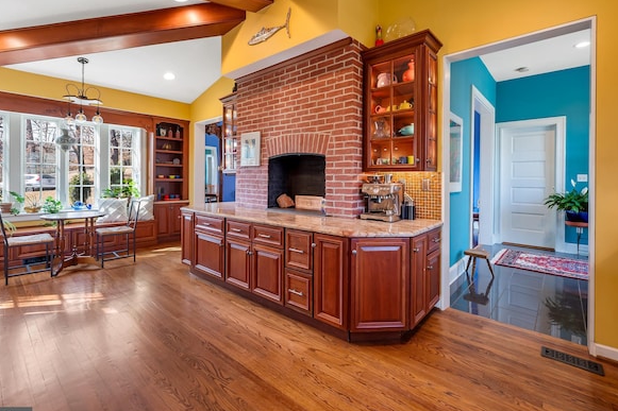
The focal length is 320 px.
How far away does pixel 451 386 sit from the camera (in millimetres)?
1958

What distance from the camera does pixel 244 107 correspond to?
4.21 m

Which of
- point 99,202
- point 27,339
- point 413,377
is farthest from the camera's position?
point 99,202

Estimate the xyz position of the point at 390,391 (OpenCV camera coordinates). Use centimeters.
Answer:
(48, 111, 191)

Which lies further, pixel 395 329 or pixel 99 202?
pixel 99 202

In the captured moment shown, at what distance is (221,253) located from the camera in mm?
3523

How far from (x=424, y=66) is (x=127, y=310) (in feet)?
11.6

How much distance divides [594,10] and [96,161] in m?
6.75

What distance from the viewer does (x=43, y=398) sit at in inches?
68.8

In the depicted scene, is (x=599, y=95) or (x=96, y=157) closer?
(x=599, y=95)

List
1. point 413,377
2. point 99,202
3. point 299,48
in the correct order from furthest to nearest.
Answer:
1. point 99,202
2. point 299,48
3. point 413,377

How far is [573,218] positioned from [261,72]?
5138mm

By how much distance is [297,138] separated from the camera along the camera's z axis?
11.6ft

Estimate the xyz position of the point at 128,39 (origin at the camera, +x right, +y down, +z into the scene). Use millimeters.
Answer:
(-2113, -1936, 3636)

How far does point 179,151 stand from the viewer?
21.6 ft

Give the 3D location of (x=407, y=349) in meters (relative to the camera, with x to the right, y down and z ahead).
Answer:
(0.74, 1.08, 2.40)

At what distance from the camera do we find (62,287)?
3667 mm

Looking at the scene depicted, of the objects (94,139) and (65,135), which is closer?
(65,135)

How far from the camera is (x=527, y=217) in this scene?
19.4ft

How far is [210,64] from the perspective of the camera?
502 centimetres

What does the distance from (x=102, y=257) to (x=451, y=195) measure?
4.73 metres

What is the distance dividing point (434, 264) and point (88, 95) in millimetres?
5912

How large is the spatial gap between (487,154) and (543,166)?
933 millimetres
